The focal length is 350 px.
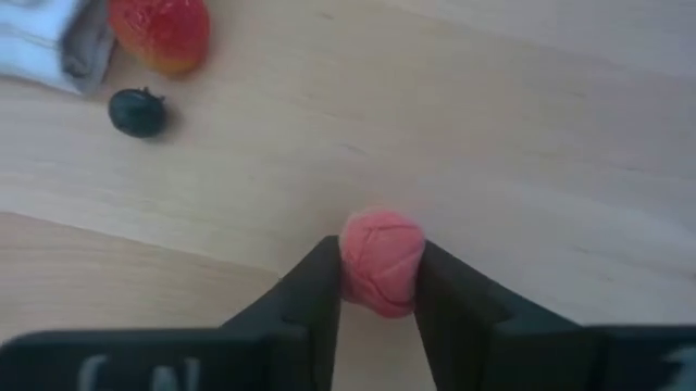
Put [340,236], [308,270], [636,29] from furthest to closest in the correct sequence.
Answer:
[636,29]
[340,236]
[308,270]

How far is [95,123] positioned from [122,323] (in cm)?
6.4

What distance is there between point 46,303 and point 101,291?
0.02m

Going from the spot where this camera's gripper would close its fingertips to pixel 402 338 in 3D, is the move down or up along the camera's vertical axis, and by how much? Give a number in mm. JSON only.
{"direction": "down", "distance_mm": 27}

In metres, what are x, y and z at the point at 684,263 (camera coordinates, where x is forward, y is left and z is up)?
(0.113, -0.110, -0.022)

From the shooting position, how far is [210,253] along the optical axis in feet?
0.36

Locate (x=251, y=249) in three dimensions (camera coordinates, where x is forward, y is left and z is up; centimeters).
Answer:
(11.1, 2.9, -1.7)

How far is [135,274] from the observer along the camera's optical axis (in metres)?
0.11

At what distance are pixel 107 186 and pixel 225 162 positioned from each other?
3.9 centimetres

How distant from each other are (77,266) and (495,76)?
0.485 ft

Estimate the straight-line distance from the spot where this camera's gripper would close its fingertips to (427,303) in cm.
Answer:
2.6

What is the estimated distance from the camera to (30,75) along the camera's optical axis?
0.341 feet

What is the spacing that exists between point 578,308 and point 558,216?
30mm

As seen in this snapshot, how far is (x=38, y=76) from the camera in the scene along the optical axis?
0.10 metres

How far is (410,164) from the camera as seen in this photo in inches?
4.50

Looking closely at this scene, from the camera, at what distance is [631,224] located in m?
0.11

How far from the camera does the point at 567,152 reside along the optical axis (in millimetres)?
115

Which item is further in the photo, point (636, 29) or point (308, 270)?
point (636, 29)

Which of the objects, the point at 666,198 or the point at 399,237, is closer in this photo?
the point at 399,237

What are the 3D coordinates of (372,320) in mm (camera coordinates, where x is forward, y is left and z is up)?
(111, -9, -40)

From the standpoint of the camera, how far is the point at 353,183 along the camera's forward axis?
11.4cm

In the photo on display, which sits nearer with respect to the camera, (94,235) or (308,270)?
(308,270)

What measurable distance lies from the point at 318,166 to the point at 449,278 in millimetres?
56

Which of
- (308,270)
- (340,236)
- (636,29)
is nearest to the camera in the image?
(308,270)

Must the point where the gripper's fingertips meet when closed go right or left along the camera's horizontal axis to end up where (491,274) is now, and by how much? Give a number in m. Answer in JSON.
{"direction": "right", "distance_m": 0.036}

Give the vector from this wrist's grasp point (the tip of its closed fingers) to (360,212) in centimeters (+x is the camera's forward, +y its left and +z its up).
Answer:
(0.3, 0.6, 1.3)

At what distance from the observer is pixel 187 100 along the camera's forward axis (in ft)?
0.38
